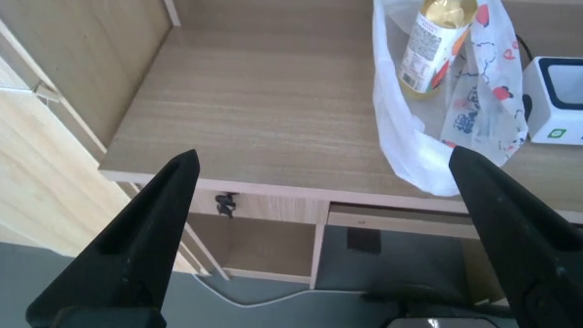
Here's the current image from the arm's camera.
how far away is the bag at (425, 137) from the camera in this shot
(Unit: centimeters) 34.0 cm
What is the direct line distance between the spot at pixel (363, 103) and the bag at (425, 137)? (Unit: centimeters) 17.8 cm
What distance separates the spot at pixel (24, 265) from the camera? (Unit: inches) 43.6 in
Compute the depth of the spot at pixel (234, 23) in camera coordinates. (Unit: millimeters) 623 mm
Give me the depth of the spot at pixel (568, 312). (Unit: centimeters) 7.1 cm
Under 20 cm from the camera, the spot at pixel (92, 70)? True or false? false
